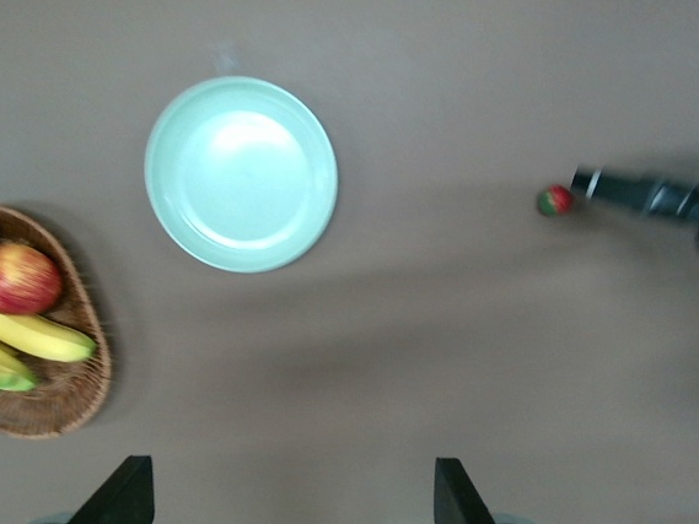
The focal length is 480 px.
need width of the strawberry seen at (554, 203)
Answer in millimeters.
40 millimeters

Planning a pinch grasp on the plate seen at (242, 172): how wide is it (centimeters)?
20.6 centimeters

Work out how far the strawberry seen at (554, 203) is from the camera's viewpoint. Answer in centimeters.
52.4 centimeters

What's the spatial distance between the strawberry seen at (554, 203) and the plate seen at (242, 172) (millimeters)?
344 millimeters

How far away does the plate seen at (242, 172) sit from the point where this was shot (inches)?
20.2 inches

